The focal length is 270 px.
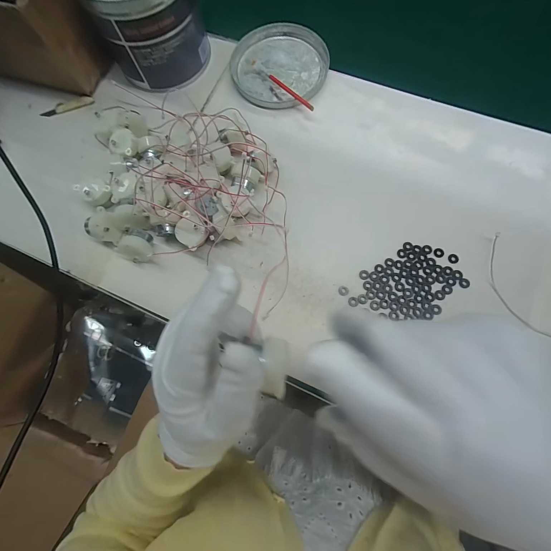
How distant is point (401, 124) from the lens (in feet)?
1.101

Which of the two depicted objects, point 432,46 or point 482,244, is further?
point 432,46

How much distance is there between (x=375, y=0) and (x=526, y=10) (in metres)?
0.378

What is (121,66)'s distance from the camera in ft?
1.193

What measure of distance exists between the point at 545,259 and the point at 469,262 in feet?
0.230

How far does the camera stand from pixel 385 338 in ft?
0.417

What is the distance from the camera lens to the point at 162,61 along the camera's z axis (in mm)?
333

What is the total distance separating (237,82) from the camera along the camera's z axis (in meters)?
0.364

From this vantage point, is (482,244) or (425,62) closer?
(482,244)

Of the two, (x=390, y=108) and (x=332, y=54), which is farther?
(x=332, y=54)

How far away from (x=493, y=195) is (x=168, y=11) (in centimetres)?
42.6

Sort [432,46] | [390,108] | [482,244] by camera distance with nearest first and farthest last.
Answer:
[482,244], [390,108], [432,46]

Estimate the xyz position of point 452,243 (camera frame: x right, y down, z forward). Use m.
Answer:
(0.194, -0.035, 0.293)

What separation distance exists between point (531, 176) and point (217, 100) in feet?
1.295

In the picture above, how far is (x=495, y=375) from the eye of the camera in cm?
11.9

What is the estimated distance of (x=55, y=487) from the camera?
1.684 feet

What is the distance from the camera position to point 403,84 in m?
0.883

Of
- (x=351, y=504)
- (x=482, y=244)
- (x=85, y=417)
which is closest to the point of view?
(x=351, y=504)

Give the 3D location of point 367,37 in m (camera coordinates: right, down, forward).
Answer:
(0.280, -0.727, 0.817)

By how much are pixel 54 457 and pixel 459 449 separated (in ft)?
2.311

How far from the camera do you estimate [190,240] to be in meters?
0.286

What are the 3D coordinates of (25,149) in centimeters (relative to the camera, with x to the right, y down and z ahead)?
(-33.1, -16.7, 35.4)

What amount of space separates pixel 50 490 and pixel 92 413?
0.444 feet
